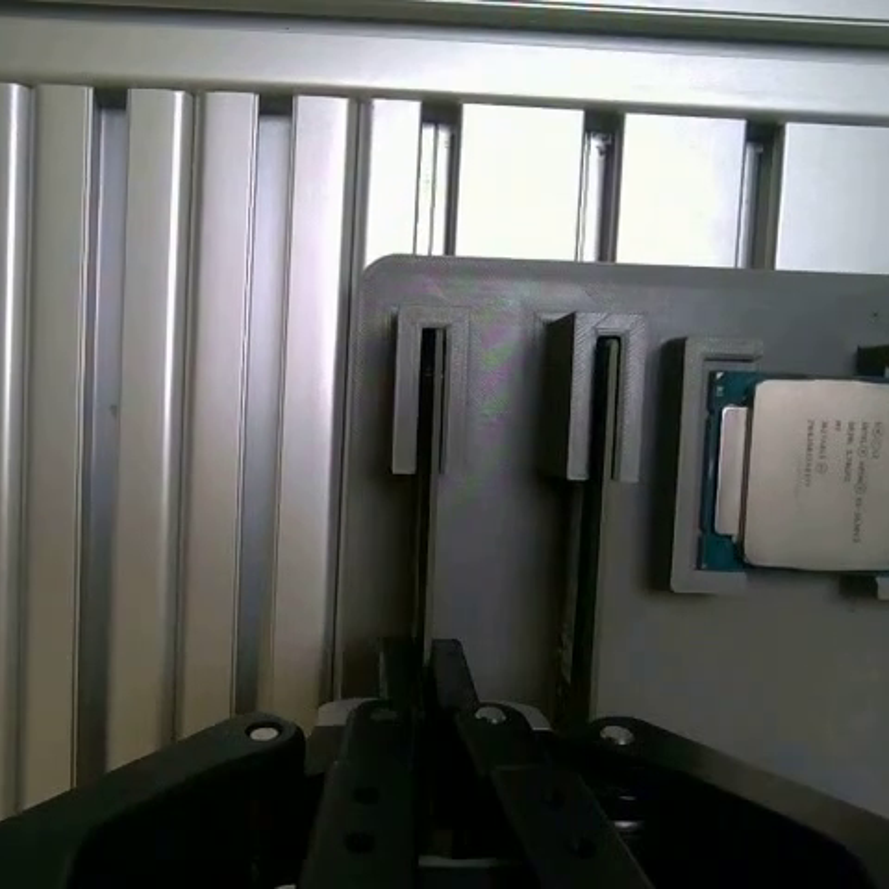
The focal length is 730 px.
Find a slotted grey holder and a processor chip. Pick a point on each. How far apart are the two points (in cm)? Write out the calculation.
Slotted grey holder: pixel (512, 558), depth ≈ 17.4 cm
Processor chip: pixel (817, 475), depth ≈ 15.9 cm
Difference across the image ≈ 6.8 cm
Depth difference = 17.4 - 15.9 = 1.5 cm
Total distance = sqrt(difference across the image^2 + depth difference^2) = sqrt(6.8^2 + 1.5^2) = 7.0 cm
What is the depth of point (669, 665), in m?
0.175
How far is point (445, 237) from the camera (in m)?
0.180
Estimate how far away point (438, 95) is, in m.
0.177
